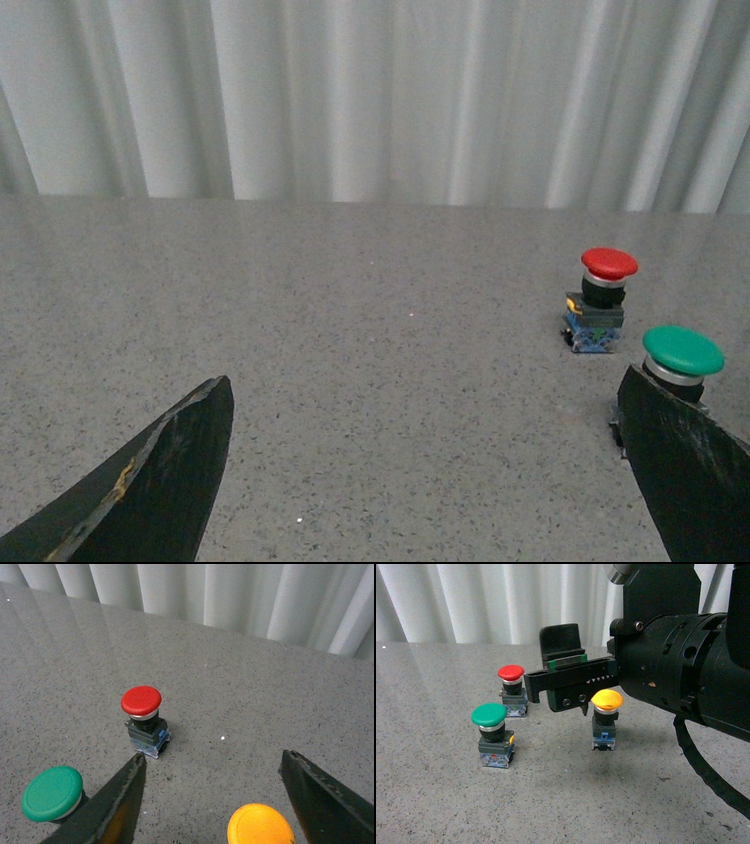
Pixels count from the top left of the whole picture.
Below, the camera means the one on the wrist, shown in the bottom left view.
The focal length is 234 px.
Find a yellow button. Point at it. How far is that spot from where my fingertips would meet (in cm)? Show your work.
Where the fingertips would meet: pixel (205, 759), depth ≈ 10.0 cm
Yellow button: pixel (260, 826), depth ≈ 14.0 cm
Ahead = object depth − fingertip depth = 14.0 − 10.0 = 4.0 cm
Right of the fingertips ≈ 3.7 cm
Down from the fingertips ≈ 5.1 cm
Distance = √(ahead² + right² + down²) = √(4.0² + 3.7² + 5.1²) = 7.5 cm
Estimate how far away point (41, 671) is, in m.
0.390
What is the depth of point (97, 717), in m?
0.313
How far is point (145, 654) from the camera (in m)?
0.424
